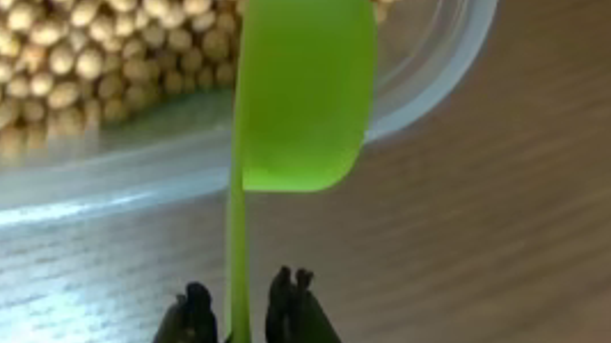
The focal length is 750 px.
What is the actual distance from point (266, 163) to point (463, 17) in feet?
0.23

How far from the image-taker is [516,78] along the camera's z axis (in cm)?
25.7

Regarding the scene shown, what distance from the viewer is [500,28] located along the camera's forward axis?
0.823 ft

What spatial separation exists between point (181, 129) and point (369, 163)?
9.8cm

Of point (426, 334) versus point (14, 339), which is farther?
point (426, 334)

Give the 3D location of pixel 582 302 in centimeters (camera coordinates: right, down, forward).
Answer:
(10.0, 4.7, 28.8)

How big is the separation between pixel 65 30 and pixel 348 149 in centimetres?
8.2

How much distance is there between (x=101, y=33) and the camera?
0.561ft

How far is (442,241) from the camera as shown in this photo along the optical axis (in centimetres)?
26.7

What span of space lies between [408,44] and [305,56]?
2.30 inches

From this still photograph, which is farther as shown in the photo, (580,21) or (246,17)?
(580,21)

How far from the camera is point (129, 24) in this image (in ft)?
0.57

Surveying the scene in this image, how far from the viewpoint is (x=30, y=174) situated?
0.16m

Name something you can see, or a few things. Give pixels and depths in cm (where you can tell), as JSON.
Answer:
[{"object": "clear tub", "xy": [26, 188]}, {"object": "green scoop", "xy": [305, 104], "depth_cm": 12.2}]

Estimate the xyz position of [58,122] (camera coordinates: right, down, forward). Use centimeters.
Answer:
(-5.9, -1.2, 17.2)

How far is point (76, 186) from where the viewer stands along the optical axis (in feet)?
0.51

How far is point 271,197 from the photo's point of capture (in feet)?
0.81
